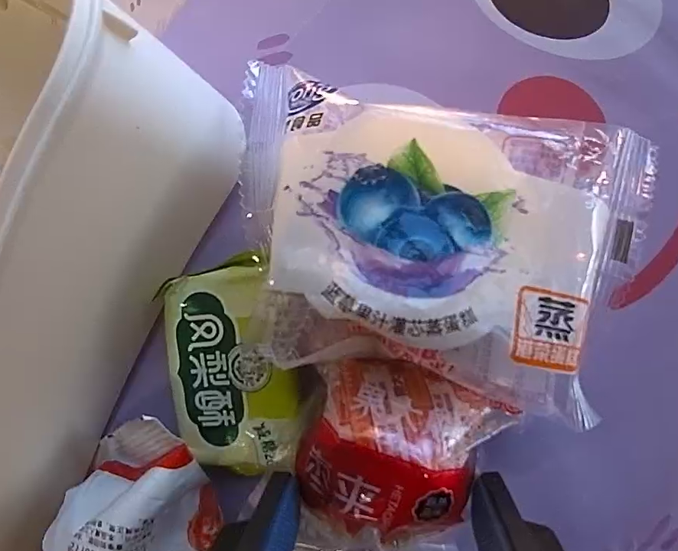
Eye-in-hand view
**I'd like the distance from the camera to the green pack at pixel <223, 371>.
Options: 0.131 m | 0.071 m**
0.131 m

**Can you estimate how far the white pouch at pixel <132, 516> is from the bin at pixel <1, 218>?
Options: 0.081 m | 0.037 m | 0.008 m | 0.017 m**
0.081 m

**How much distance separates the camera from the small red snack pack at pixel <384, 478>?
Options: 0.055 m | 0.098 m**
0.098 m

**Assess if the bin at pixel <1, 218> is at a larger distance from the camera than the point at <50, 374>.
Options: No | Yes**
No

**How far is it from the green pack at pixel <223, 371> over to the blueberry cake at pixel <422, 249>?
Options: 0.201 m | 0.119 m | 0.071 m**
0.071 m

**is the point at <51, 268> further away than 0.2 m from cam
Options: Yes | No**
No

**Estimate how far from the lens the point at <326, 75> is.
Options: 0.070 m | 0.143 m**
0.143 m

